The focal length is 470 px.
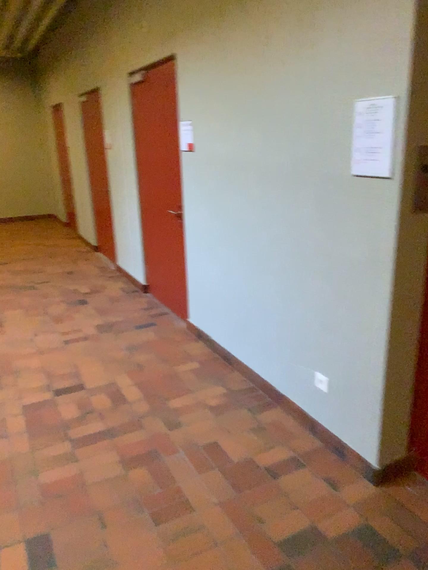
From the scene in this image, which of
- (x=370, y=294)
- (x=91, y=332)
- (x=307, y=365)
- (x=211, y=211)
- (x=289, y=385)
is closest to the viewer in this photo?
(x=370, y=294)

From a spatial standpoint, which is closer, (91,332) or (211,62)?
(211,62)

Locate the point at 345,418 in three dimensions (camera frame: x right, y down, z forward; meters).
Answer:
(0.66, 0.70, 2.38)

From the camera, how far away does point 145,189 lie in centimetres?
431

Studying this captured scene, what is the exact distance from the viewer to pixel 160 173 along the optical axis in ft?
13.1

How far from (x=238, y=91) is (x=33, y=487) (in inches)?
94.8

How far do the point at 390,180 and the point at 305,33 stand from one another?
30.8 inches

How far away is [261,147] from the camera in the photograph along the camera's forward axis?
2.70m

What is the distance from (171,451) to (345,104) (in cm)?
189

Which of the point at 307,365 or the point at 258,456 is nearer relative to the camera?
the point at 258,456

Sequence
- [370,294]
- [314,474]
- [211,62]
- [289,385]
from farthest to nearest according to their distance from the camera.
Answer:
[211,62], [289,385], [314,474], [370,294]

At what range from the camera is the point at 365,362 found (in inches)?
86.2

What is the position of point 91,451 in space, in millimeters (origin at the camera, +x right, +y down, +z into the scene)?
(-642, 915, 2502)

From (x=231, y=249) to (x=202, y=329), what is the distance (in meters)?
0.95

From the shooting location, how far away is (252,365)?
3.26 m

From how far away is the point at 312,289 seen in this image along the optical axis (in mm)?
2428

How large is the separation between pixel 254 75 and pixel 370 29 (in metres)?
0.91

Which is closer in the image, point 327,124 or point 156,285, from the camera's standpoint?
point 327,124

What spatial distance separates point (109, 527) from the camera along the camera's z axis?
2020mm

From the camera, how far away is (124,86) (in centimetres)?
453

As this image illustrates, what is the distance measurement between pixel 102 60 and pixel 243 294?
3.02 m

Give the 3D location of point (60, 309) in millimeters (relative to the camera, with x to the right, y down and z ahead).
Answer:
(-1488, 300, 4617)

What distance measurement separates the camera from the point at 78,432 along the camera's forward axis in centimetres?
267
